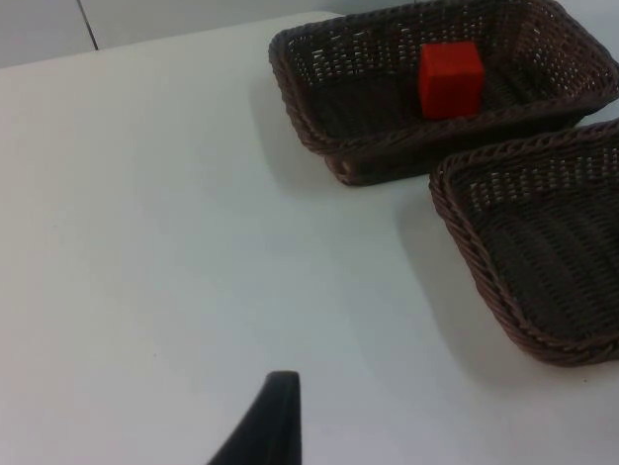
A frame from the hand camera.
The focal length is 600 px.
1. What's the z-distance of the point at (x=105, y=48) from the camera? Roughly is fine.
About 73 cm
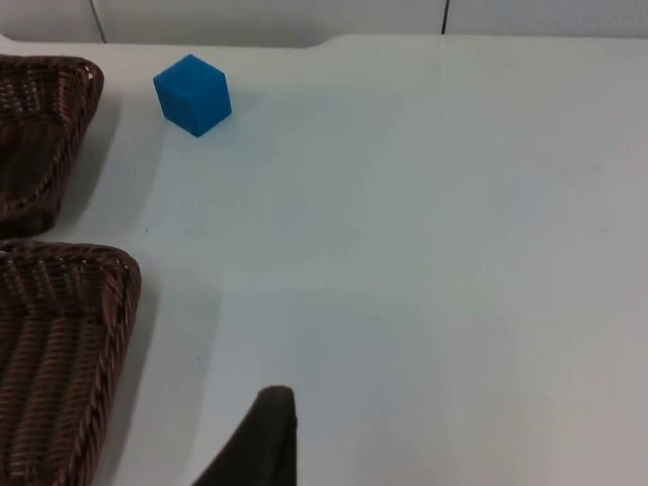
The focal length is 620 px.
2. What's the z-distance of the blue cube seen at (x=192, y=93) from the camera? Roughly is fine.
About 58 cm
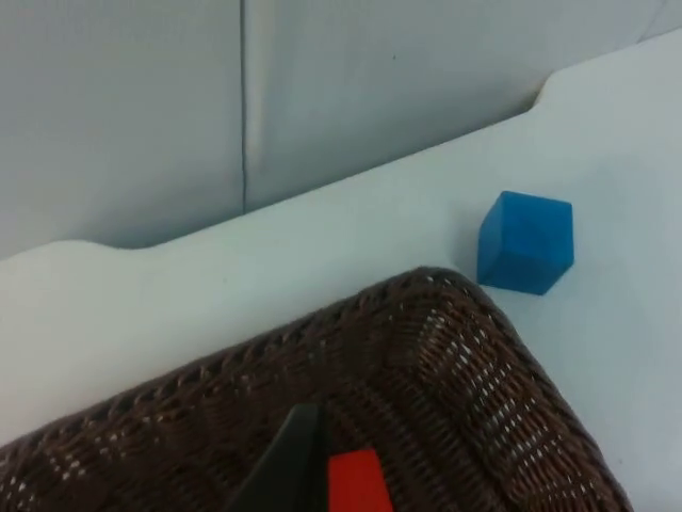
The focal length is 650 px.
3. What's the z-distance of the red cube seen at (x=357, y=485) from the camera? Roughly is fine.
About 32 cm
